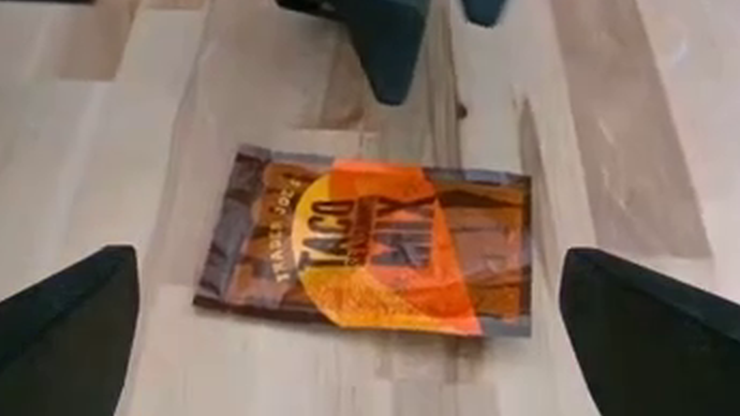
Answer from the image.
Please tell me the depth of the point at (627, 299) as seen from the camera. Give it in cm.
Looking through the camera, the point at (627, 299) is about 9.3 centimetres away.
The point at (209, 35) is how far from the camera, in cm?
The z-distance from the camera to the point at (209, 35) is 35.0 centimetres.
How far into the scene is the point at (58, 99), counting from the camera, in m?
The point at (58, 99) lies at roughly 0.322 metres from the camera.
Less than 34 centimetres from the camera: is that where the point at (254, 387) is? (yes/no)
Yes.
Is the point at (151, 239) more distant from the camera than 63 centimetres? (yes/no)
No.
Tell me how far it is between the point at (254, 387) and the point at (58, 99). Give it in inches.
Between the point at (254, 387) and the point at (58, 99), the distance is 6.9 inches.
